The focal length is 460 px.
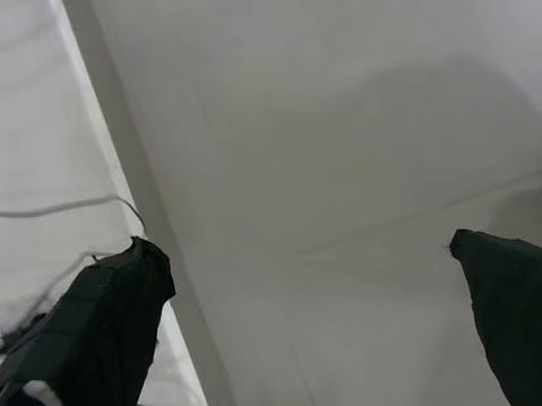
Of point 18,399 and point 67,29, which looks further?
point 67,29

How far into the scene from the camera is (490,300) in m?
0.090

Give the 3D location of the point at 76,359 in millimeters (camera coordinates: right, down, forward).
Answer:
(-28, 22, 66)

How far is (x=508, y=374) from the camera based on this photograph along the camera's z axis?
83 millimetres

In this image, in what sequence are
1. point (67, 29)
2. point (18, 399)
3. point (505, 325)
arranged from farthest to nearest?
point (67, 29) → point (505, 325) → point (18, 399)

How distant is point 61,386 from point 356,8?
2.185ft

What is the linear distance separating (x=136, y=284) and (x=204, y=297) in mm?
689

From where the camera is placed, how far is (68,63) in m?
0.734

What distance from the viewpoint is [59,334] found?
0.068 metres

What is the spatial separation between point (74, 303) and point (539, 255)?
0.079m

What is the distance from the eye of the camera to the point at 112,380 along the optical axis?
0.074m

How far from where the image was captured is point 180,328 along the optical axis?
2.383ft

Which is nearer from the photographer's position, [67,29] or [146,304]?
[146,304]

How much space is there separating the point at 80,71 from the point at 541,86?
673mm

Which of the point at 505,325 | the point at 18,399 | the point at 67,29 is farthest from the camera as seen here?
the point at 67,29

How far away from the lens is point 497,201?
0.593 m

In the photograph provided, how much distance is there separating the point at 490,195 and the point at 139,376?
1.971 ft

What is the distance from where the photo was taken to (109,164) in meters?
0.738

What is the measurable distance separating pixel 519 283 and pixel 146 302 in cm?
6.9

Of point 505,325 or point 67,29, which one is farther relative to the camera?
point 67,29

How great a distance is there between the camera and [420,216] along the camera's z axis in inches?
24.69

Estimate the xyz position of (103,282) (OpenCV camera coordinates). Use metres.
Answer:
(-0.028, 0.014, 0.079)

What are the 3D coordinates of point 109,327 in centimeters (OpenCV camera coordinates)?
(-2.6, 2.0, 7.4)
